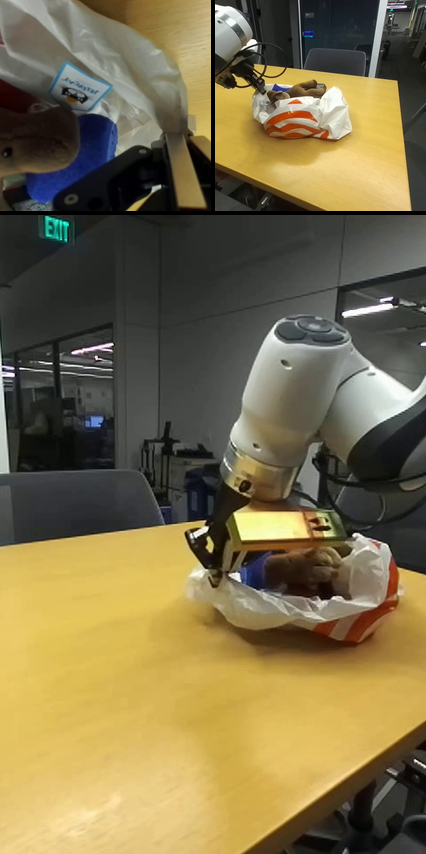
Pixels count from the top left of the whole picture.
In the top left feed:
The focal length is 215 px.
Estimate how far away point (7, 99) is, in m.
0.149
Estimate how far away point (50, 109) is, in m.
0.133
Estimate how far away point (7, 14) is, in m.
0.111
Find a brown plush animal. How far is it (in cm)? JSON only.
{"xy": [35, 140], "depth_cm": 12.0}
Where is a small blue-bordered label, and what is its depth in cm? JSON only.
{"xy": [80, 86], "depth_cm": 13.6}
